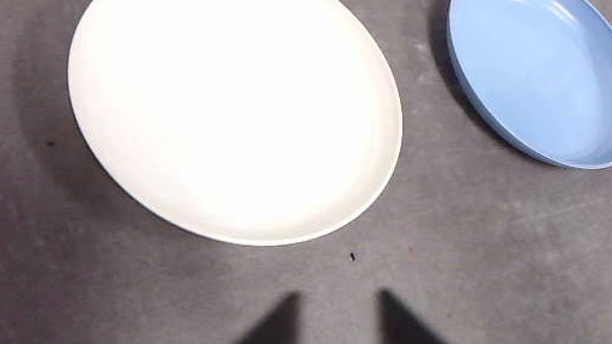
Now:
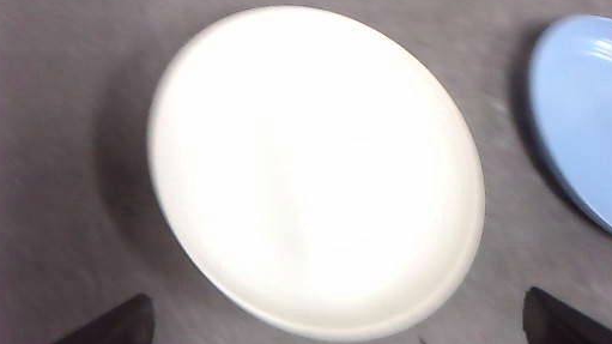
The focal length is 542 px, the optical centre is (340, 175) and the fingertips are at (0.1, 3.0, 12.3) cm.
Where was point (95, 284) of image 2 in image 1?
[18, 211]
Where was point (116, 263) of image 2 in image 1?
[40, 190]
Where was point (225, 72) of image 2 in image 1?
[146, 11]
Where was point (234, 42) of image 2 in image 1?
out of view
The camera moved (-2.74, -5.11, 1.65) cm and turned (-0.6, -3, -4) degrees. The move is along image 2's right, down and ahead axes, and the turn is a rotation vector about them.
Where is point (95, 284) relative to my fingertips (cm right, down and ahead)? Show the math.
Match in image 1: (18, 211)
Lens distortion: small
With the camera's turn undone = (18, 211) rotated by (0.6, 3, 4) degrees = (54, 183)
Disparity in y = 183 - 284 = -101 px
Pixels from centre = 183 - 175 = 8 px
Depth = (focal length × move down - pixels from centre × move ahead) / disparity = (542 × (-5.11) - 8 × 1.65) / (-101) = (-2769.62 - 13.2) / (-101) = -2782.82 / (-101) = 27.6 cm
Right of the camera = (x - centre x) × depth / focal length = (95 - 340) × 27.6 / 542 = -12.5 cm
Down from the camera = (y - centre y) × depth / focal length = (284 - 175) × 27.6 / 542 = 5.6 cm
From the fingertips = (right, down, depth) - fingertips = (-12.5, 5.6, 27.6) - (0.1, 3.0, 12.3) = (-12.6, 2.6, 15.3) cm
Between the fingers? no
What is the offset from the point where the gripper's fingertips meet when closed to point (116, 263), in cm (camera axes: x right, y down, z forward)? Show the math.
Match in image 1: (40, 190)
Lens distortion: small
With the camera's turn undone = (40, 190) rotated by (0.6, 3, 4) degrees = (76, 165)
Disparity in y = 165 - 263 = -98 px
Pixels from centre = 165 - 175 = -10 px
Depth = (focal length × move down - pixels from centre × move ahead) / disparity = (542 × (-5.11) - (-10) × 1.65) / (-98) = (-2769.62 - (-16.5)) / (-98) = -2753.12 / (-98) = 28.1 cm
Right of the camera = (x - centre x) × depth / focal length = (116 - 340) × 28.1 / 542 = -11.6 cm
Down from the camera = (y - centre y) × depth / focal length = (263 - 175) × 28.1 / 542 = 4.6 cm
From the fingertips = (right, down, depth) - fingertips = (-11.6, 4.6, 28.1) - (0.1, 3.0, 12.3) = (-11.7, 1.6, 15.8) cm
Between the fingers? no
